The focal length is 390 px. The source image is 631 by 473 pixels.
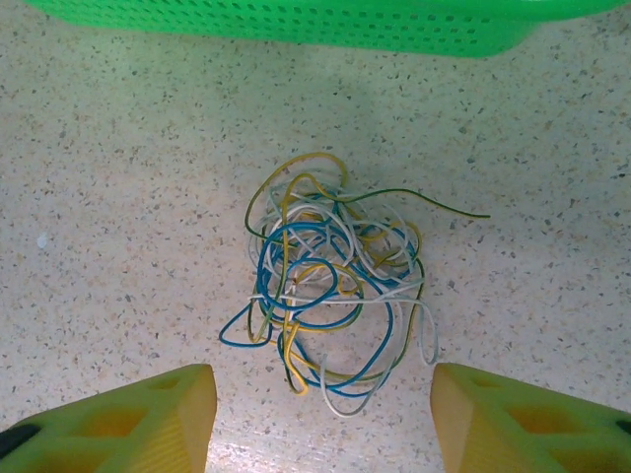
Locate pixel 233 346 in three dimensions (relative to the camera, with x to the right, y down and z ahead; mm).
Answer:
(-48, 60, 220)

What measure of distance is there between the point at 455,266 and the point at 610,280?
7.6cm

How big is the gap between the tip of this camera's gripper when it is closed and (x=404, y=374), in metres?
0.126

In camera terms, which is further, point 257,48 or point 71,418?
point 257,48

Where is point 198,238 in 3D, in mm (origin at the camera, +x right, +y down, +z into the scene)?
(-70, -1, 229)

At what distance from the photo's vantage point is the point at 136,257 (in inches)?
9.24

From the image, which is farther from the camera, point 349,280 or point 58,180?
point 58,180

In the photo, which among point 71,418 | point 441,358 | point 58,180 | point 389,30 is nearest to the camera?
point 71,418

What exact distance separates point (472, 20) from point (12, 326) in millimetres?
310

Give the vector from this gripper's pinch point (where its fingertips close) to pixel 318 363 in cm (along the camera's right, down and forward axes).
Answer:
(0.0, 3.3, 11.9)

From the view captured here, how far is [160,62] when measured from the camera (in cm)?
24.3

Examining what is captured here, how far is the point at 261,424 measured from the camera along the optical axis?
0.214 meters

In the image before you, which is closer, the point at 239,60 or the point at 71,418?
the point at 71,418

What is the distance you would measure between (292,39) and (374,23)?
0.060m

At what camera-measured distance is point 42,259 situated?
245mm

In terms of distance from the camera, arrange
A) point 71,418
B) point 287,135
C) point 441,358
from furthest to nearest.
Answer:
1. point 287,135
2. point 441,358
3. point 71,418

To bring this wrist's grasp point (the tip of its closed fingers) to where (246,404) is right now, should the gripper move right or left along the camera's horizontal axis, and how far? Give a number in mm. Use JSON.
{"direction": "left", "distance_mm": 41}

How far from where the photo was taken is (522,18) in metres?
0.126

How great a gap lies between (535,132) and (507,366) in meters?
0.123

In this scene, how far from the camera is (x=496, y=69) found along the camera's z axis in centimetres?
20.9

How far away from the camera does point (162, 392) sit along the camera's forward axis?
76 millimetres

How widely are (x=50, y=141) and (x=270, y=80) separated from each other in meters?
0.152

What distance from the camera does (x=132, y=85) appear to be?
0.803 feet

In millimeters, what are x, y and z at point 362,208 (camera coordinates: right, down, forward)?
(25, -18, 215)

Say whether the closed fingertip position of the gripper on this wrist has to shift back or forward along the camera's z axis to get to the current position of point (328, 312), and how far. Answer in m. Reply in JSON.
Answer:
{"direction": "forward", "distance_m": 0.121}

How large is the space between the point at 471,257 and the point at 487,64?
107 millimetres

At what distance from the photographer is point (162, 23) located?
212 mm
